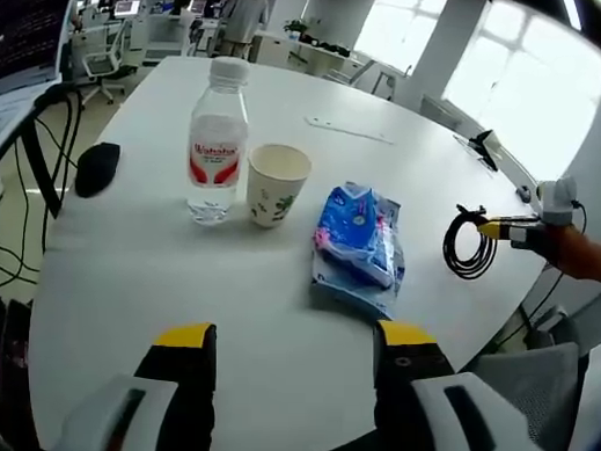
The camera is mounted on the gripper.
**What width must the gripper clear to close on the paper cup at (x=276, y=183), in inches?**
2.3 inches

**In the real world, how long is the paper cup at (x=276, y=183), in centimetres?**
9.5 centimetres

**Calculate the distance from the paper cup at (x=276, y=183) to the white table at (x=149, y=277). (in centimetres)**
15.8 centimetres

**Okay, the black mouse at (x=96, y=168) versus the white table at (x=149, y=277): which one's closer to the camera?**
The white table

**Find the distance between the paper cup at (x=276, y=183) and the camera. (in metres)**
0.237 metres

